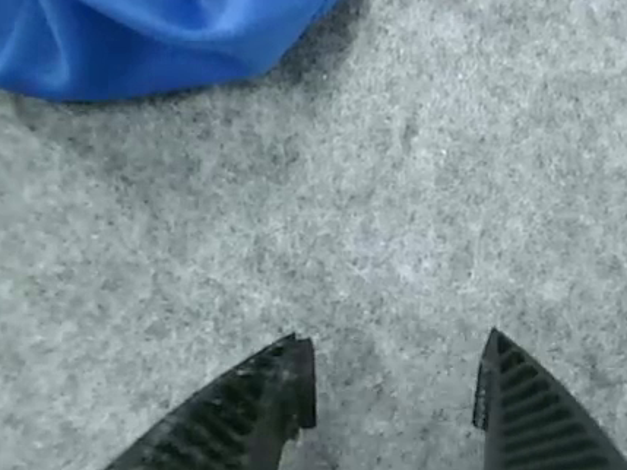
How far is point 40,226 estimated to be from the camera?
0.14 metres

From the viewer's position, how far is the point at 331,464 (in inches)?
5.38

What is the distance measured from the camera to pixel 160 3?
123mm

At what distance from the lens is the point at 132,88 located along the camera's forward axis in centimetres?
13.7

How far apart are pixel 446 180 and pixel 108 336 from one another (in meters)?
0.08

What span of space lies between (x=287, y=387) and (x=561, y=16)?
10.6cm

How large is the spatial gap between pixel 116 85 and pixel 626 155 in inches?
4.41

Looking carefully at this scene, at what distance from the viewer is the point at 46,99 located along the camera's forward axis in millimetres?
138

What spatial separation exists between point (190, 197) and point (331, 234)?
30 mm

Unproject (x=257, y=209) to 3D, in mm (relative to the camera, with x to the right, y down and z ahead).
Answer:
(-12, -5, 142)

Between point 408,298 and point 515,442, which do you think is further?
point 408,298

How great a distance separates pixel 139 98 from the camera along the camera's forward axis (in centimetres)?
14.3

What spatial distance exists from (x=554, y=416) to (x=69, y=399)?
0.09 m

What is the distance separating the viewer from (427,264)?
14.3cm

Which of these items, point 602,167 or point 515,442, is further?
point 602,167

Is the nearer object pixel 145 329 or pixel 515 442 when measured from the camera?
pixel 515 442

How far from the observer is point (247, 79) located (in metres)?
0.14

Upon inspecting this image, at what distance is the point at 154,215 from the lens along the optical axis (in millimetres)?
140

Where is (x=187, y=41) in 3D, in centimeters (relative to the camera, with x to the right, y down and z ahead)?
(-2.3, -3.5, 12.5)

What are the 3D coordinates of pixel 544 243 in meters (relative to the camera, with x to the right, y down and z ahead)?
(0.052, 0.002, 0.146)

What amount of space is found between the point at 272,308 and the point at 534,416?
59 mm
